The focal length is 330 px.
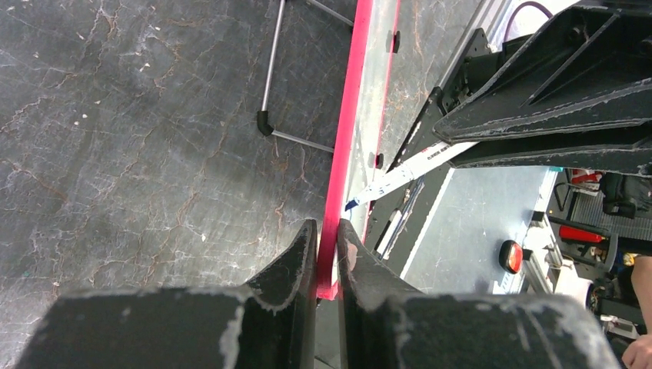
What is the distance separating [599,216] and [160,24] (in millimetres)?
4994

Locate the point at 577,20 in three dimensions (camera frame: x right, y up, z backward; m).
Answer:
(0.108, 0.072, -0.144)

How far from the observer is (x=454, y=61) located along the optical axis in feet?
1.80

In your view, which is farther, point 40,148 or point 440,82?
point 440,82

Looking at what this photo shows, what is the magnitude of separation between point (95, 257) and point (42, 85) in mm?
126

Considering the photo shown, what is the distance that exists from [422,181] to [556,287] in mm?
729

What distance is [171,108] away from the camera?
27.7 centimetres

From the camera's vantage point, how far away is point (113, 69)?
24.8cm

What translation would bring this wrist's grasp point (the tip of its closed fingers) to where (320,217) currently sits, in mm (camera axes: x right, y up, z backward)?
(-11, -19, -239)

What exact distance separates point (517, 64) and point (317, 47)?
26.2 cm

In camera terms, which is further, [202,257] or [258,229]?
[258,229]

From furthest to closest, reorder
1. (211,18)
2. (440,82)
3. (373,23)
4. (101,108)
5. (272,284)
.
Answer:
(440,82), (211,18), (101,108), (373,23), (272,284)

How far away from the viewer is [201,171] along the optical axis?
29.6 centimetres

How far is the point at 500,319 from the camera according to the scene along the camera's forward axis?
0.112ft

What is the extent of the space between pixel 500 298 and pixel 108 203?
0.938ft

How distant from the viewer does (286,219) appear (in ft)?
1.17

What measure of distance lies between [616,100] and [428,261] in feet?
1.50

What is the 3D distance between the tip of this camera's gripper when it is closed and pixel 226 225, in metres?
0.19

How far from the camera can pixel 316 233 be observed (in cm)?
13.1

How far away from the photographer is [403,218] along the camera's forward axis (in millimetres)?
491

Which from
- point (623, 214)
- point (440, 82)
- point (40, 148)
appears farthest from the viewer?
point (623, 214)

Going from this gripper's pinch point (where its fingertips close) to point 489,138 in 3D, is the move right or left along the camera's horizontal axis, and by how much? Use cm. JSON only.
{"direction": "right", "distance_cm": 6.9}

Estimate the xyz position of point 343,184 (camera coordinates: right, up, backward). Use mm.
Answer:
(5, 0, -133)

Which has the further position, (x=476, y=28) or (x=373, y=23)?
(x=476, y=28)

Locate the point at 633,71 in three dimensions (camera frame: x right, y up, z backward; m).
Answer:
(0.116, 0.044, -0.127)

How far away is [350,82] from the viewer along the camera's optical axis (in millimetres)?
135

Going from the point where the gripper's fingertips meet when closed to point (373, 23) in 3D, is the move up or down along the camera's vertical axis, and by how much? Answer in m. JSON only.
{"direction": "up", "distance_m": 0.091}
